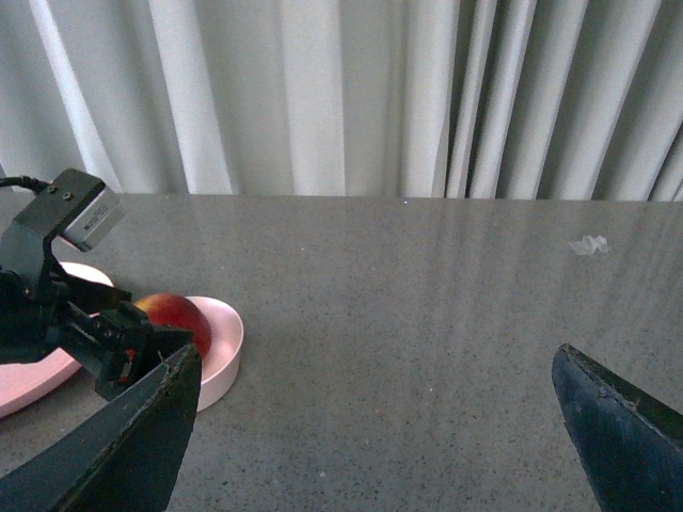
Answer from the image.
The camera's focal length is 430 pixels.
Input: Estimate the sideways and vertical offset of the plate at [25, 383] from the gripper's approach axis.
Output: 30.0 cm to the left, 22.2 cm down
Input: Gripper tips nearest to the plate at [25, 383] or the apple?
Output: the apple
